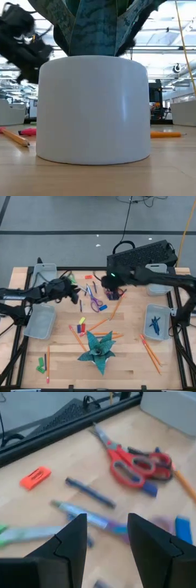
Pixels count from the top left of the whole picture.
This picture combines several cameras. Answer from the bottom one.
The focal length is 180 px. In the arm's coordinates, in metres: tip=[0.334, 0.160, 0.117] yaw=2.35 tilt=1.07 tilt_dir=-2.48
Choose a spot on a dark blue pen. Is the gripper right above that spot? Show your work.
Dark blue pen: at (91, 493)
Going straight down, the gripper lands at: (78, 576)
Offset right in the picture ~ 0.013 m
Offset up in the picture ~ 0.121 m
Picture right, in the arm's axes = (cos(yaw), sin(yaw)) = (cos(2.35), sin(2.35)) = (-0.703, 0.711)
Picture up, in the arm's axes = (-sin(yaw), cos(yaw)) = (-0.711, -0.703)
Move = offset right * picture right + offset up * picture up = 0.013 * (-0.703, 0.711) + 0.121 * (-0.711, -0.703) = (-0.095, -0.076) m
New position = tip + move = (0.334, 0.160) + (-0.095, -0.076) = (0.239, 0.084) m
Distance to move = sqrt((-0.095)**2 + (-0.076)**2) = 0.122 m
Lined up (within 0.02 m)? 0.122 >= 0.02, so no
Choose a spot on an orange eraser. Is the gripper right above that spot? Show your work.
Orange eraser: at (34, 478)
Going straight down, the gripper lands at: (78, 576)
Offset right in the picture ~ -0.076 m
Offset up in the picture ~ 0.134 m
Picture right, in the arm's axes = (cos(yaw), sin(yaw)) = (cos(2.35), sin(2.35)) = (-0.703, 0.711)
Picture up, in the arm's axes = (-sin(yaw), cos(yaw)) = (-0.711, -0.703)
Move = offset right * picture right + offset up * picture up = -0.076 * (-0.703, 0.711) + 0.134 * (-0.711, -0.703) = (-0.042, -0.148) m
New position = tip + move = (0.334, 0.160) + (-0.042, -0.148) = (0.292, 0.012) m
Distance to move = sqrt((-0.042)**2 + (-0.148)**2) = 0.154 m
Lined up (within 0.02 m)? 0.154 >= 0.02, so no
